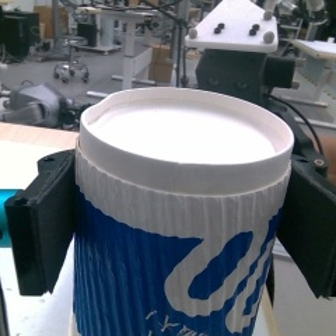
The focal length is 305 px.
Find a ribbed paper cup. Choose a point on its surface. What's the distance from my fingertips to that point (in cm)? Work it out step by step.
Where the fingertips would meet: at (170, 187), depth ≈ 11.4 cm
Ribbed paper cup: at (177, 238), depth ≈ 7.2 cm
Forward = object depth - fingertip depth = 7.2 - 11.4 = -4.2 cm
Right of the fingertips ≈ -0.2 cm
Down from the fingertips ≈ 0.9 cm
Total distance = √(forward² + right² + down²) = √((-4.2)² + (-0.2)² + 0.9²) = 4.3 cm
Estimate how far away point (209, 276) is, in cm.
7.6
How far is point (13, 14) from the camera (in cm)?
385.4
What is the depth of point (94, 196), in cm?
8.0
